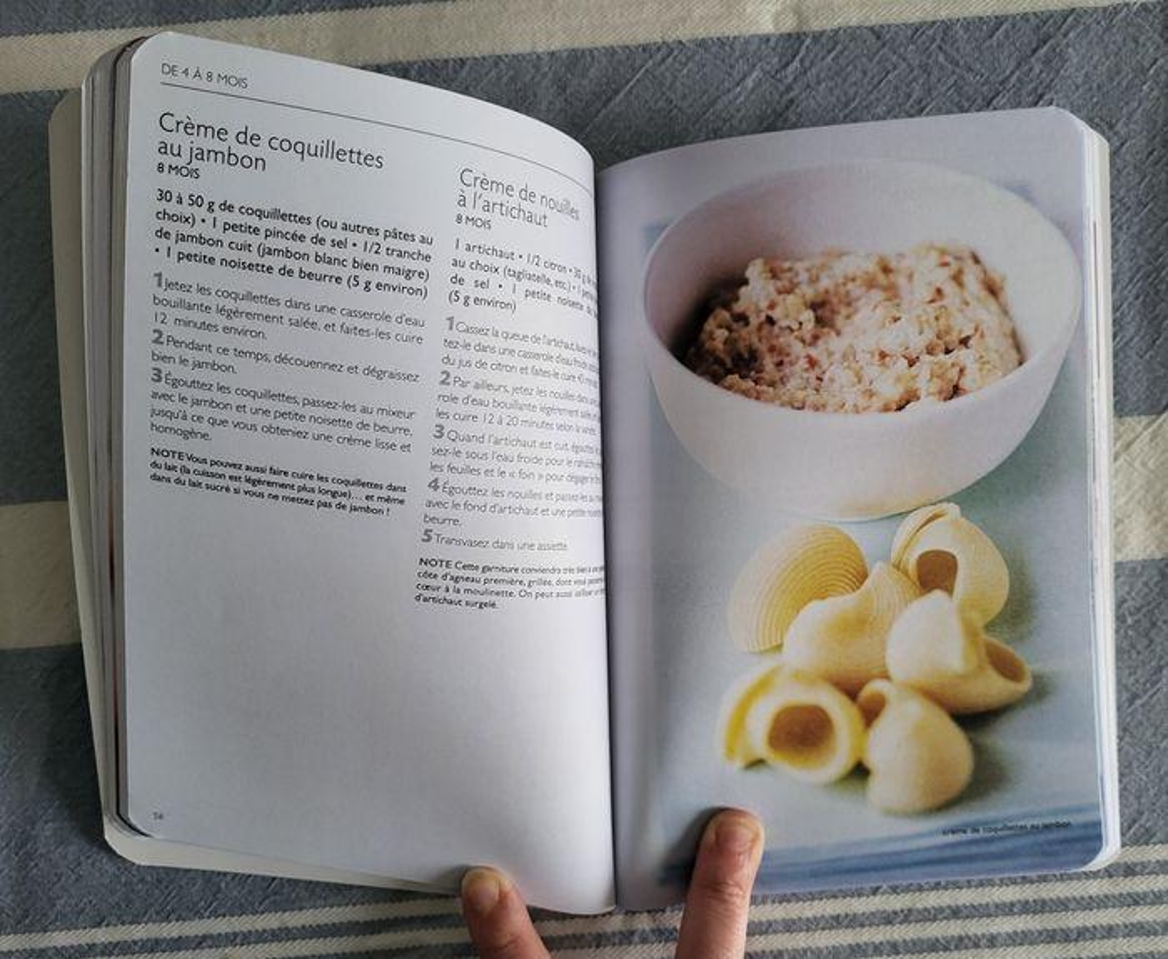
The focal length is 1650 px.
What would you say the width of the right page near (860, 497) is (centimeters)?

~12.4 cm.

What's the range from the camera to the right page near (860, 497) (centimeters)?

~41.2 cm.

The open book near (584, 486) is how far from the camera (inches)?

~16.4 in.

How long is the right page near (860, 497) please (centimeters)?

~19.1 cm.

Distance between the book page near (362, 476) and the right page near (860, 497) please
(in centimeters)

~12.4 cm.

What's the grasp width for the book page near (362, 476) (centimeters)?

~11.5 cm.

